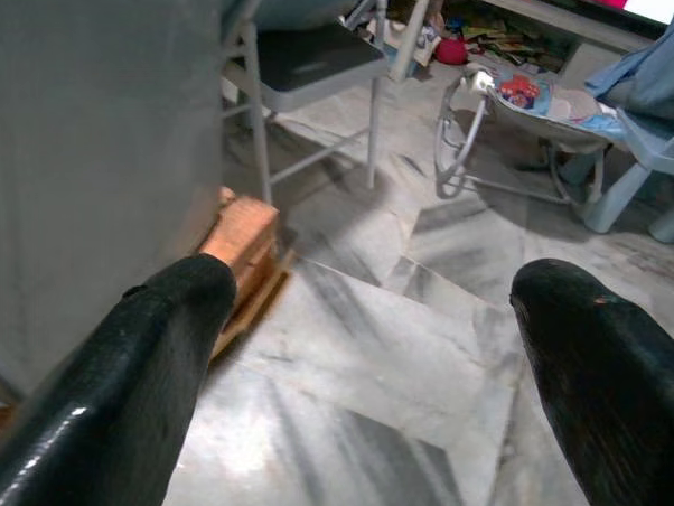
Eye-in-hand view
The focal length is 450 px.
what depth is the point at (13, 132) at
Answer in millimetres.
About 358 millimetres.
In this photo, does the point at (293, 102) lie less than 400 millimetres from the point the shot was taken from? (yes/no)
no
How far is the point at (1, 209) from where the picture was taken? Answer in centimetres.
37.2 centimetres.
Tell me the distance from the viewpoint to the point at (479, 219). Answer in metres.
Estimated at 1.322 metres.
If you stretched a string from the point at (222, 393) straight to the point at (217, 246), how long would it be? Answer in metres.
The distance is about 0.270 metres.
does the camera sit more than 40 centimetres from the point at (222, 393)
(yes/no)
yes
